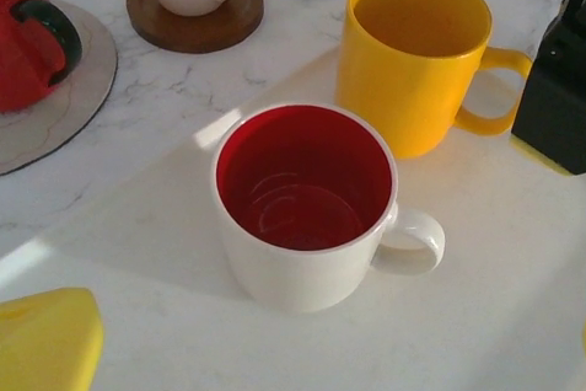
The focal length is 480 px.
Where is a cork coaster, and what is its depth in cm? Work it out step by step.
Location: (214, 32)
Edge pixels: (129, 16), (263, 13)
Span in the image = sqrt((263 - 129)^2 + (16 - 13)^2) = 134 px
Real span: about 10.3 cm
Distance = focal length * real span / span in the image = 480 * 10.3 / 134 = 36.9 cm
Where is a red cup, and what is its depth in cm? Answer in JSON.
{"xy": [12, 46], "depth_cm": 28.2}
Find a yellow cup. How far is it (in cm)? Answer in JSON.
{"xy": [417, 23], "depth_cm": 31.0}
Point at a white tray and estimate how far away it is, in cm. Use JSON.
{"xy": [455, 364], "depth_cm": 25.3}
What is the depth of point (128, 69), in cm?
35.3
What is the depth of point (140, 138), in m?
0.320
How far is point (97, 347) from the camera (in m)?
0.097
